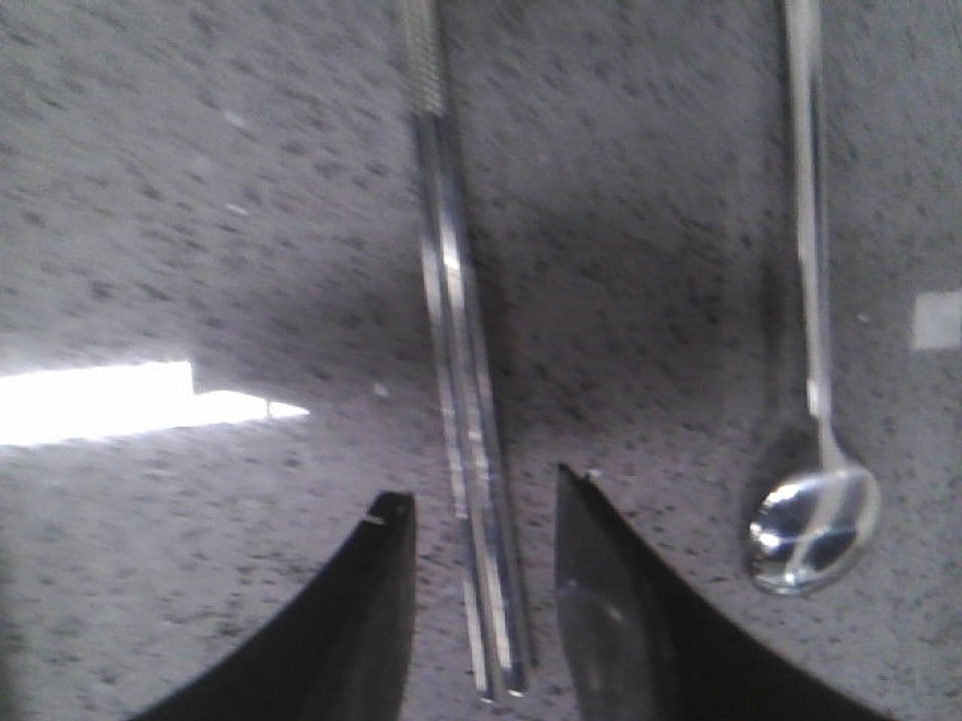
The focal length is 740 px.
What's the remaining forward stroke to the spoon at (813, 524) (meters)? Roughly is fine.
0.07
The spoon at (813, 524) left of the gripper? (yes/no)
no
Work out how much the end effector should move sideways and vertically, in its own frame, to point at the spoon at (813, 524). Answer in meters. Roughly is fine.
0.09 to the right and 0.04 down
